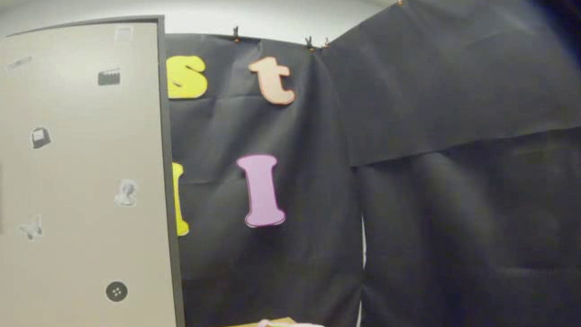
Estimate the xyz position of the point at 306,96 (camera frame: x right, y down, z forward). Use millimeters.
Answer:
(88, -337, 1275)

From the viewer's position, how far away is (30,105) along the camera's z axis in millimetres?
379

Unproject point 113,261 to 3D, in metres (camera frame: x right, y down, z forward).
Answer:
(-0.296, 0.187, 0.395)

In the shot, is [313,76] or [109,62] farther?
[313,76]

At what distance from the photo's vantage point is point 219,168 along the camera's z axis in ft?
3.489

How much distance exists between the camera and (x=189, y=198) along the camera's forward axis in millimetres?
993

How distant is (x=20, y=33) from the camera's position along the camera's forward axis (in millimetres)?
392

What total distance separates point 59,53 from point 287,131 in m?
0.886

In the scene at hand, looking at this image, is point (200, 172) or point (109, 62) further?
point (200, 172)

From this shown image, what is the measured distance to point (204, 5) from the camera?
137.6cm

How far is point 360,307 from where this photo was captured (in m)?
1.155

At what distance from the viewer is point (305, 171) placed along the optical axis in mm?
1201

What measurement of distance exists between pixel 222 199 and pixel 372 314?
2.844ft

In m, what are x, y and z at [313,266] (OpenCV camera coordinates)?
(0.112, 0.464, 1.122)

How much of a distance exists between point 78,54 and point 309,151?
0.943 metres

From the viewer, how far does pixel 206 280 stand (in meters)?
0.942

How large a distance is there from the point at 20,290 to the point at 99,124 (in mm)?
389

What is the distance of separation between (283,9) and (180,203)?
4.663 feet

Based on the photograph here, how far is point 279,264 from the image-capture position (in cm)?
107.4

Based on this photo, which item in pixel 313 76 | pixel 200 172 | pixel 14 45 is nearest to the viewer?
pixel 14 45

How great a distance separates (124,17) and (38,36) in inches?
8.22

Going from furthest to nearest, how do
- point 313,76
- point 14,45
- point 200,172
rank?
point 313,76, point 200,172, point 14,45

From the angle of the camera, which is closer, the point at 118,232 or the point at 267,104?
the point at 118,232
